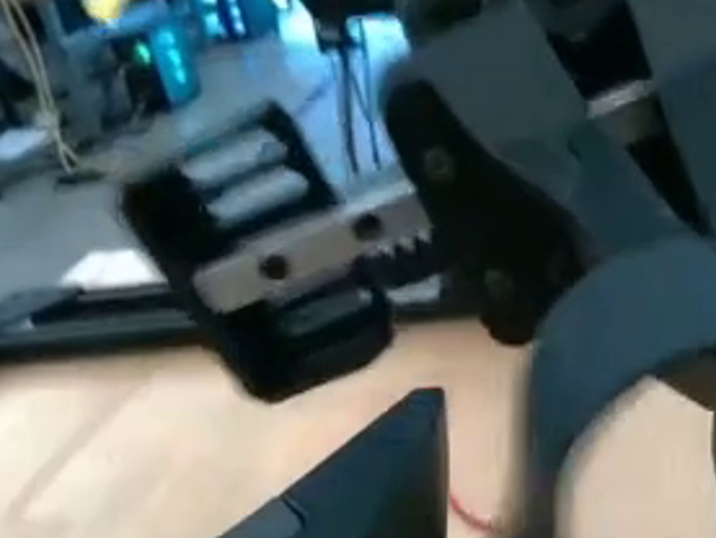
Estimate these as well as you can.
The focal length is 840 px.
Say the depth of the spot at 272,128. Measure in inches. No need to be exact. About 7 in from the camera.
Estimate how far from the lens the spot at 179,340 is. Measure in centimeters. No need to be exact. Estimated at 59 cm.
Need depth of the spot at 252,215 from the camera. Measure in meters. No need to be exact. The depth is 0.17 m.
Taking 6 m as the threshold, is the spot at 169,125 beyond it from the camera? No.
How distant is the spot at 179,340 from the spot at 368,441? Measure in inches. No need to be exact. ~20 in
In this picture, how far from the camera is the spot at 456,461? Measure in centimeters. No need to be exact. About 41 cm.
